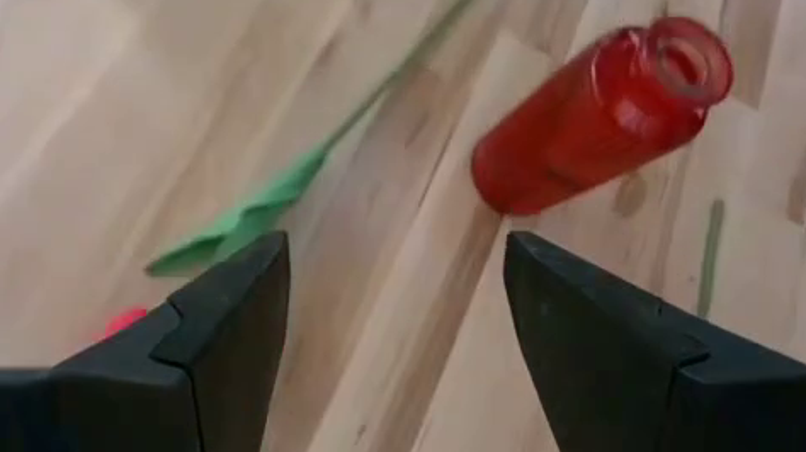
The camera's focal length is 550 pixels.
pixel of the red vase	(x=597, y=118)
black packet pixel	not visible
